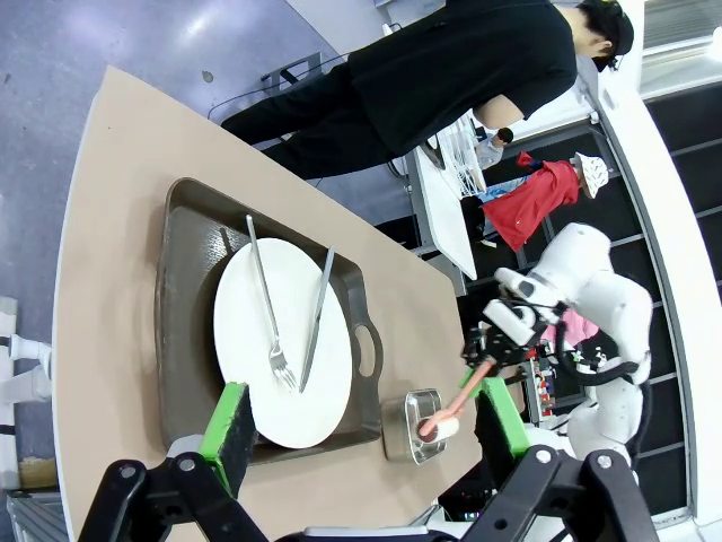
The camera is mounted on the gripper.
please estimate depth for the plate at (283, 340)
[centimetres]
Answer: That's 49 cm.
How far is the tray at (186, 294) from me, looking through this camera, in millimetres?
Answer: The camera is 387 mm from the tray at (186, 294).
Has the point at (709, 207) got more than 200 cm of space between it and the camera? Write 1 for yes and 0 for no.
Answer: 1
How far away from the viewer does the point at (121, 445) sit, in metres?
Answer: The depth is 0.28 m.
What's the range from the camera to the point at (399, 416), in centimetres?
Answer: It's about 64 cm away.
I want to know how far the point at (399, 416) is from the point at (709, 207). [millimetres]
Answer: That's roughly 4486 mm.
